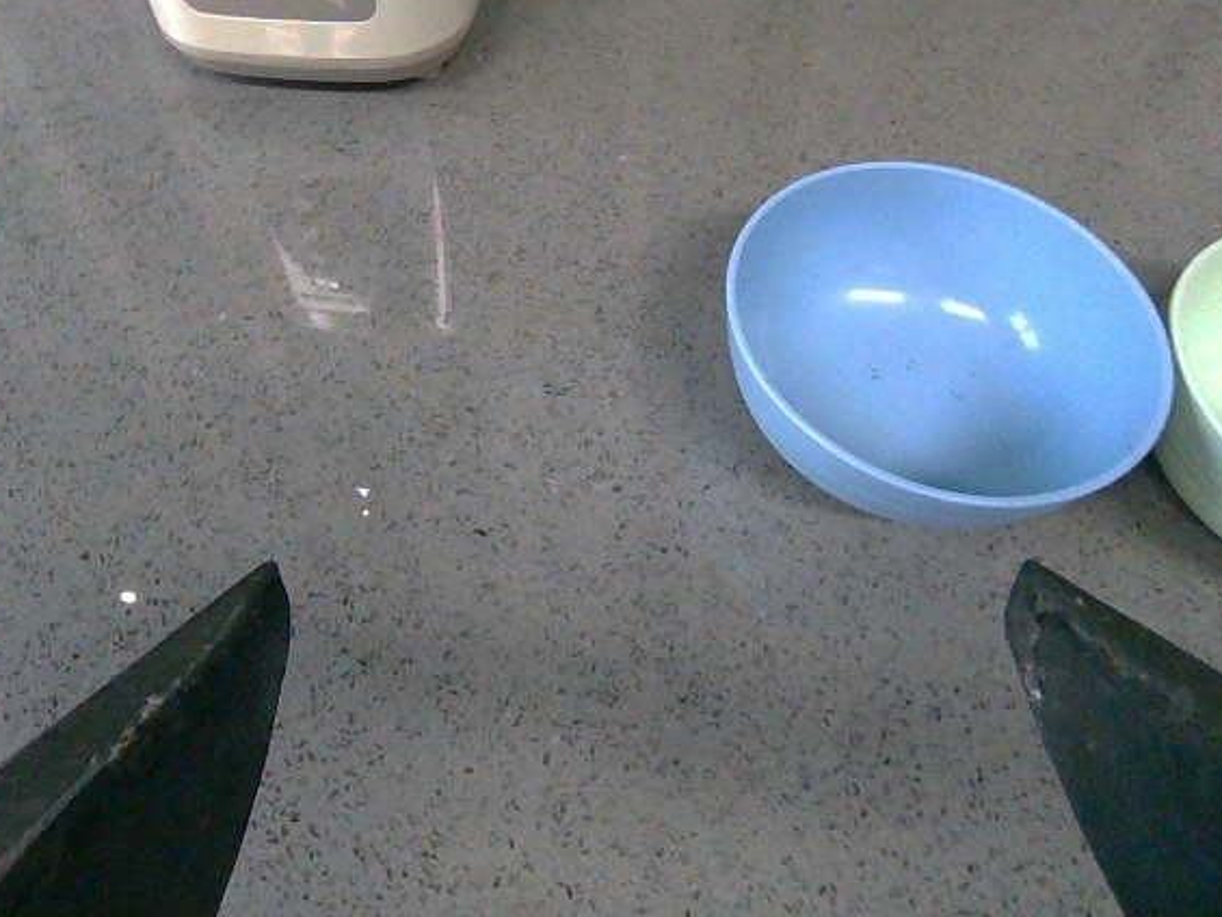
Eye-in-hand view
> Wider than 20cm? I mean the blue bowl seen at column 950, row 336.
No.
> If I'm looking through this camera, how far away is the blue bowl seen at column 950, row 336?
Roughly 0.311m from the viewpoint.
